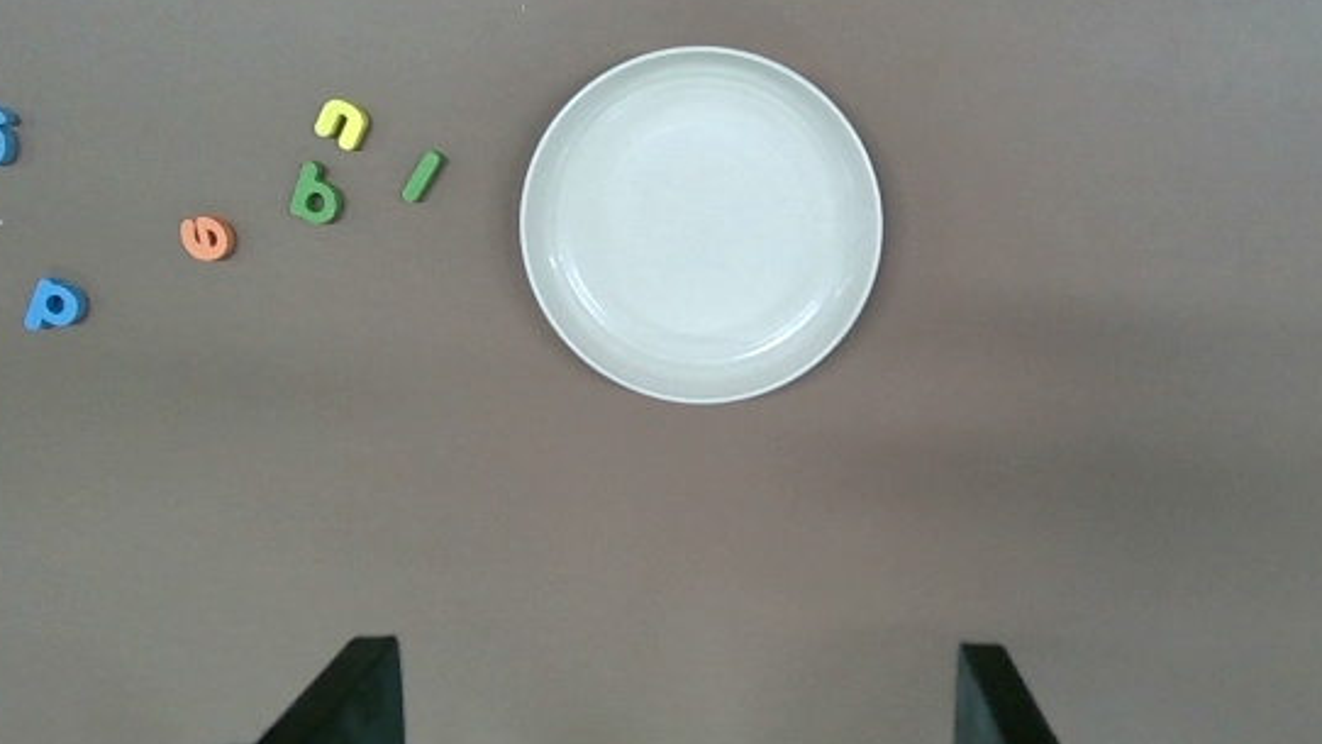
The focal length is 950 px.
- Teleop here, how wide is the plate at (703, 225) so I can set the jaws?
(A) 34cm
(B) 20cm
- (B)
